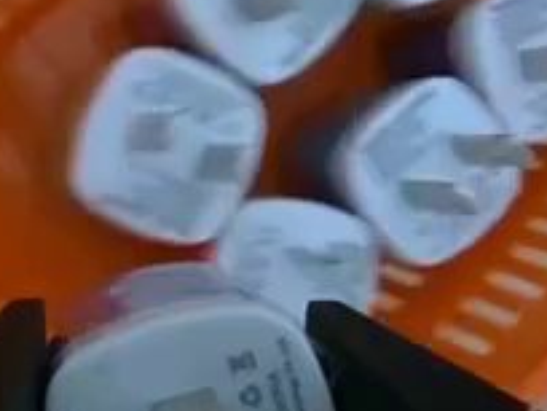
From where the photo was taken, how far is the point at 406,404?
82mm

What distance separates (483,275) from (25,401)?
4.46 inches

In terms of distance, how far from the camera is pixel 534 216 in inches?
7.04

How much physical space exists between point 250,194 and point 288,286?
0.110 feet

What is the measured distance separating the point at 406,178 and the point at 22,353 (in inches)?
3.63

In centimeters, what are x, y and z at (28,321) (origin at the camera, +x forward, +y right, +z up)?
(9.4, -2.7, -1.3)

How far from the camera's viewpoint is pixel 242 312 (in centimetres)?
8.9

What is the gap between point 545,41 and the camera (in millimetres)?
171

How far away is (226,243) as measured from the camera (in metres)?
0.150

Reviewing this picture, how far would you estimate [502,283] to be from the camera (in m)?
0.171

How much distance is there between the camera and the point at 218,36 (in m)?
0.142

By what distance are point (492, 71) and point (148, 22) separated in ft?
0.213

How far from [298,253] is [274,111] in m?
0.042

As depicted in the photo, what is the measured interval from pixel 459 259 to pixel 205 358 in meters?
0.102

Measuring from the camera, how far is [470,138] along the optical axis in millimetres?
165

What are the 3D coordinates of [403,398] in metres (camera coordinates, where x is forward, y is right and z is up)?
(0.082, 0.011, -0.017)

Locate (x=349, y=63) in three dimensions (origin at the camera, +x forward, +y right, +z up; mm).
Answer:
(192, 15, 30)

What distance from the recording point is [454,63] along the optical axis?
0.569 feet
